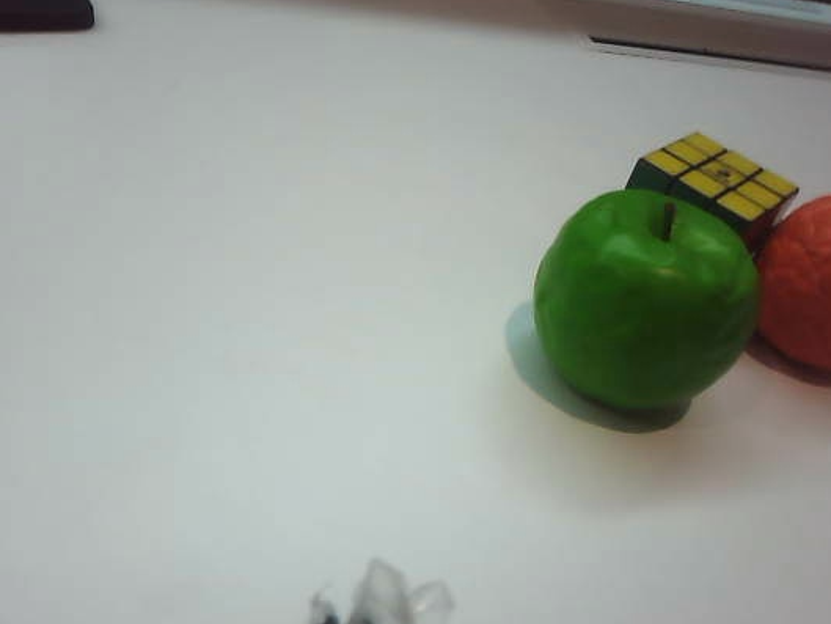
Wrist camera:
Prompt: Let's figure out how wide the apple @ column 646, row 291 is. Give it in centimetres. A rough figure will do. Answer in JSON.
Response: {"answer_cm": 8}

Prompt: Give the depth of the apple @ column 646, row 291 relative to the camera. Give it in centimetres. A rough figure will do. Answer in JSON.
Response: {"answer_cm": 24}

